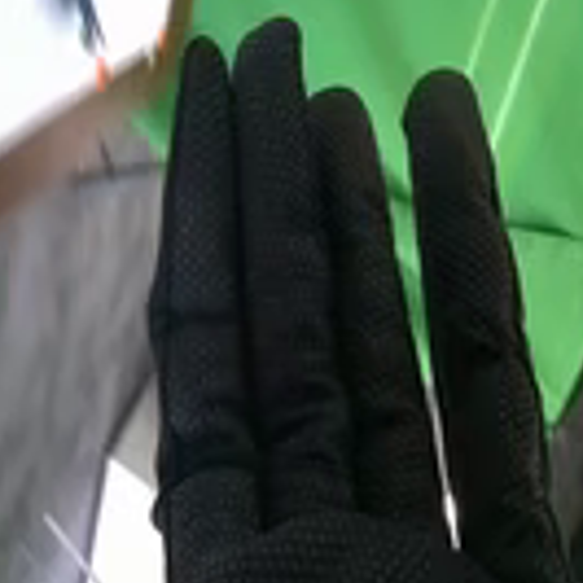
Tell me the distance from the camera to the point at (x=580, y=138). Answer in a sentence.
The distance between the lens and the point at (x=580, y=138) is 4.2ft.
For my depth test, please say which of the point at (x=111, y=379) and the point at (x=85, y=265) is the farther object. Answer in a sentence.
Between the point at (x=85, y=265) and the point at (x=111, y=379), the one that lies farther from the camera is the point at (x=111, y=379).
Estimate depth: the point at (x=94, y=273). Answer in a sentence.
Relative to the camera, the point at (x=94, y=273) sits at a depth of 7.2ft.
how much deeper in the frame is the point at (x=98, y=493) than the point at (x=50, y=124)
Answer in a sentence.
The point at (x=98, y=493) sits deeper in the scene than the point at (x=50, y=124), by 8.0ft.
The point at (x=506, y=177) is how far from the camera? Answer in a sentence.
From where the picture was taken, the point at (x=506, y=177) is about 4.5ft away.
